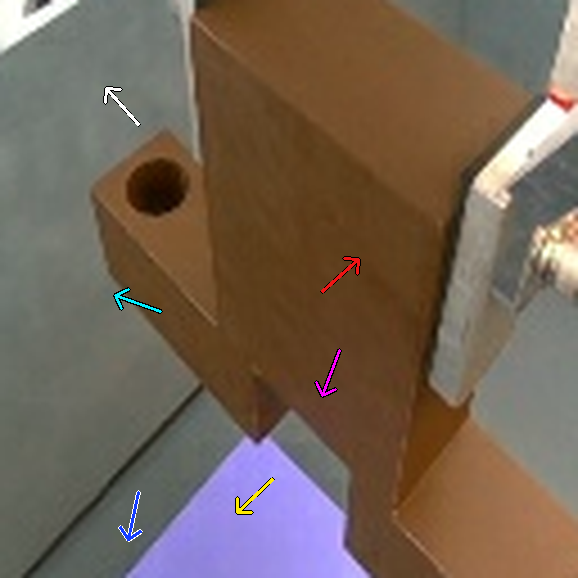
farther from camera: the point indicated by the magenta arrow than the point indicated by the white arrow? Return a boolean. False
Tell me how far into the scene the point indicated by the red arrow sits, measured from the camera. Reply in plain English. The point indicated by the red arrow sits 13.7 centimetres from the camera.
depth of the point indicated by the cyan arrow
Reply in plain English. From where the picture was taken, the point indicated by the cyan arrow is about 47.1 centimetres away.
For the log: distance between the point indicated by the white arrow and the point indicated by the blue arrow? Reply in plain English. The vector from the point indicated by the white arrow to the point indicated by the blue arrow has a length of 22.3 centimetres.
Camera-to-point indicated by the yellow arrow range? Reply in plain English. The photo places the point indicated by the yellow arrow at a depth of 39.4 centimetres.
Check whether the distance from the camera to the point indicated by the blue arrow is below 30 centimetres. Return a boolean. False
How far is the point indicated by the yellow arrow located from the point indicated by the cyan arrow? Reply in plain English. The straight-line distance between the point indicated by the yellow arrow and the point indicated by the cyan arrow is 14.7 centimetres.
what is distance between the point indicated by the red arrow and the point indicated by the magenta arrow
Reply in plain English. As the crow flies, the point indicated by the red arrow to the point indicated by the magenta arrow is 4.3 centimetres.
